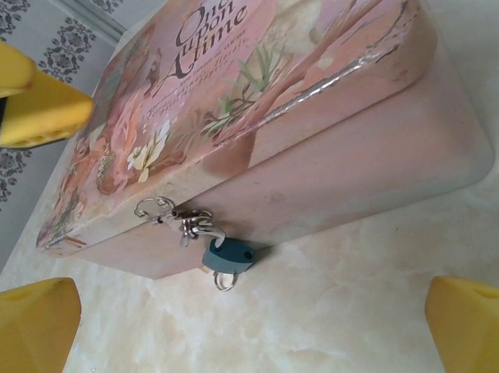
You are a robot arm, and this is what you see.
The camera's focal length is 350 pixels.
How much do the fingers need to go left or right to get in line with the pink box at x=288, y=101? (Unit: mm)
right by 10 mm
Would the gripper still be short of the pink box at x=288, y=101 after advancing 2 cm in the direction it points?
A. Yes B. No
A
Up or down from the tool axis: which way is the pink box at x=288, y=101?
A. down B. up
B
